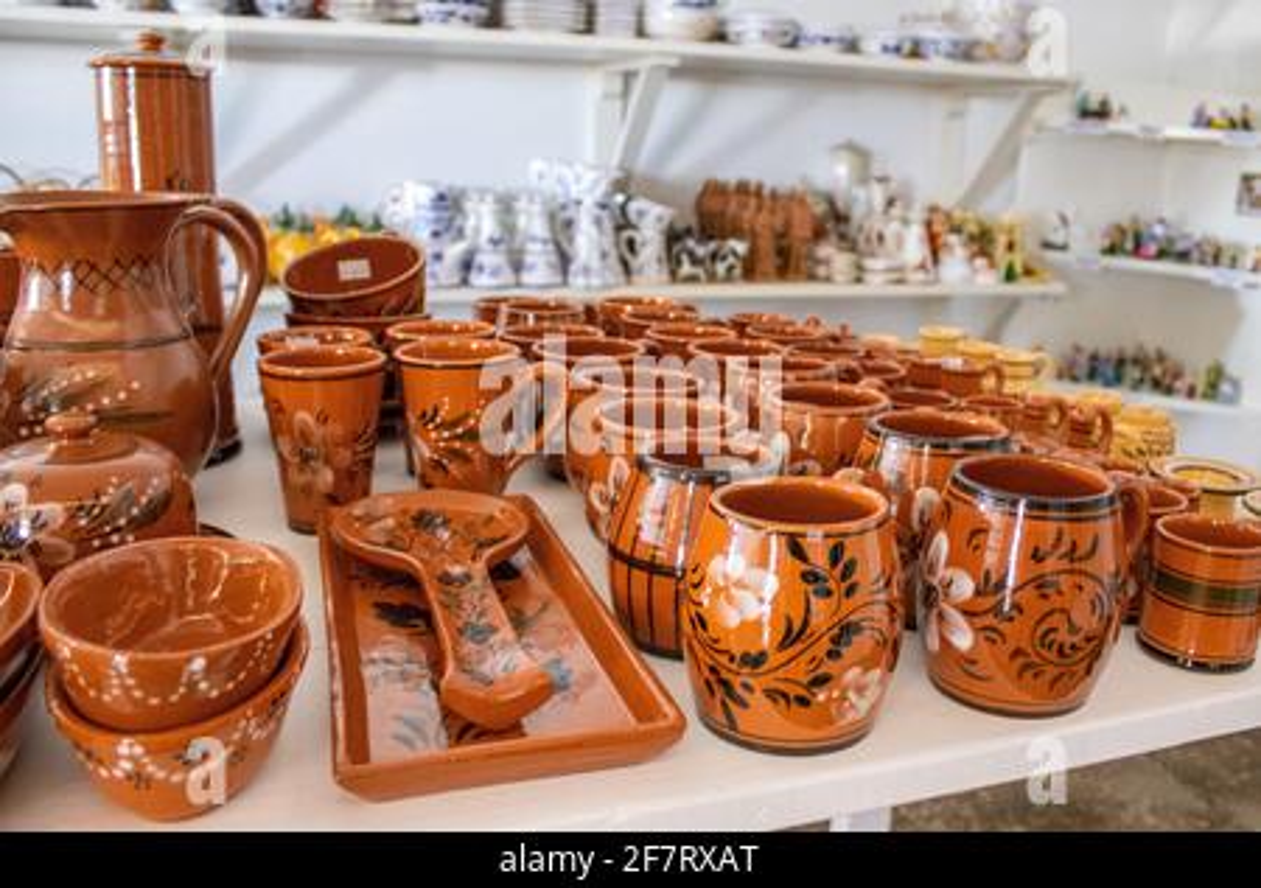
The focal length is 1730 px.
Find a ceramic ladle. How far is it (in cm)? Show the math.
Position in the image: (455, 592)
Edge pixels: (404, 494), (522, 715)
Span in pixels = sqrt((522 - 404)^2 + (715 - 494)^2) = 251 px
Real span: about 12.1 cm
Distance from the camera = focal length * real span / span in pixels = 1730 * 12.1 / 251 = 83.4 cm
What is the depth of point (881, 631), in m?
0.722
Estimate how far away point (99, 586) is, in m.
0.723
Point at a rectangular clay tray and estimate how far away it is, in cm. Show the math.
Position in the image: (444, 740)
Edge pixels: (332, 673), (665, 690)
Span in pixels = sqrt((665 - 332)^2 + (690 - 673)^2) = 333 px
Real span: about 14.7 cm
Distance from the camera = focal length * real span / span in pixels = 1730 * 14.7 / 333 = 76.4 cm
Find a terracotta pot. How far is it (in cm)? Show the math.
Position in the image: (791, 614)
Edge pixels: (780, 752), (802, 480)
Span in pixels = sqrt((802 - 780)^2 + (752 - 480)^2) = 273 px
Real span: about 11.3 cm
Distance from the camera = focal length * real span / span in pixels = 1730 * 11.3 / 273 = 71.6 cm
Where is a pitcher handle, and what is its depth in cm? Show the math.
Position in the image: (245, 264)
Edge pixels: (222, 379), (228, 200)
Span in pixels = sqrt((228 - 222)^2 + (379 - 200)^2) = 179 px
Real span: about 10.1 cm
Distance from the camera = focal length * real span / span in pixels = 1730 * 10.1 / 179 = 97.6 cm
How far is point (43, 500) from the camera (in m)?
0.765
